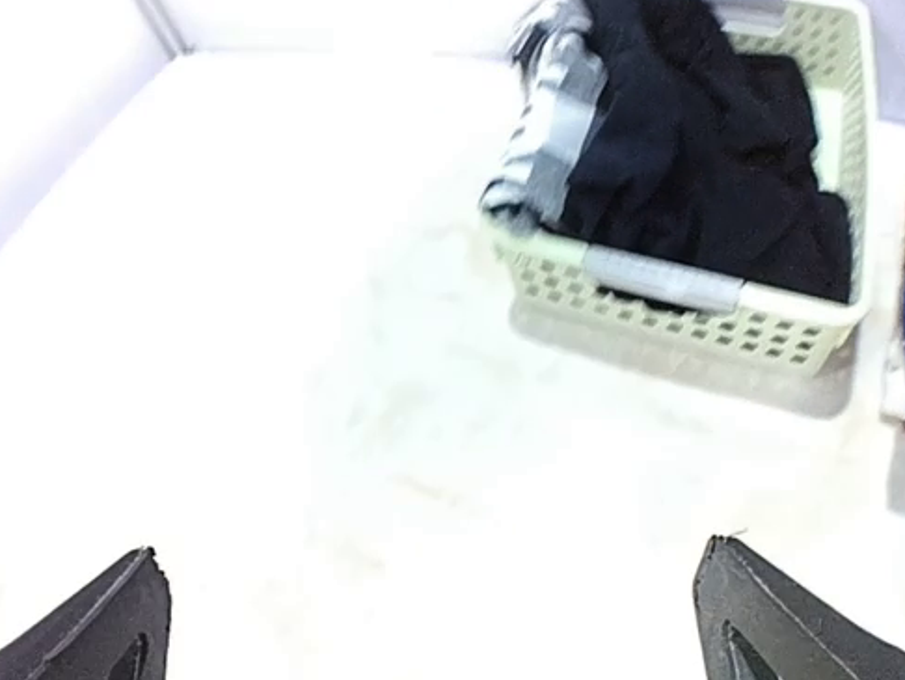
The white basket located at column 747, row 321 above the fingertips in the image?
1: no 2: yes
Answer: 2
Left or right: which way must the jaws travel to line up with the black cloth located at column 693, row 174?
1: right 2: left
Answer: 1
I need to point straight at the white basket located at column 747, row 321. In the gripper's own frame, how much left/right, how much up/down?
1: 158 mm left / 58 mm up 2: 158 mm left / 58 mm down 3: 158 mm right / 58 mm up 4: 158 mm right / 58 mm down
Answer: 4
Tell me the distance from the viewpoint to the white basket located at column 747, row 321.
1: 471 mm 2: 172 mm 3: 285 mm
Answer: 3
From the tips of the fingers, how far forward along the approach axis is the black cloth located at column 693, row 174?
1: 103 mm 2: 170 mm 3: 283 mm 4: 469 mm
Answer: 3
